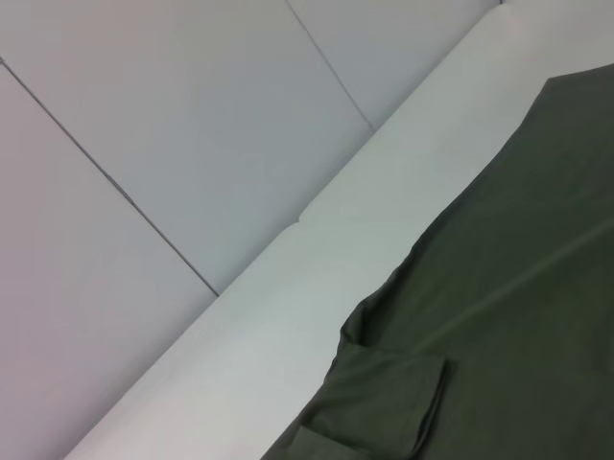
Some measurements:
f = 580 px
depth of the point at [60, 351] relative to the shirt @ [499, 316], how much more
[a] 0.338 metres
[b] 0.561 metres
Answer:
a
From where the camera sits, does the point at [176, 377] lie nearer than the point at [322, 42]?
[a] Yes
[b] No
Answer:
a
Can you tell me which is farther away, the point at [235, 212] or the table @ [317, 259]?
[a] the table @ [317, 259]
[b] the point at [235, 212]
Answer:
b
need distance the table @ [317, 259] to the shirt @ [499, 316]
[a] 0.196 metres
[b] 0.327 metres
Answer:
b
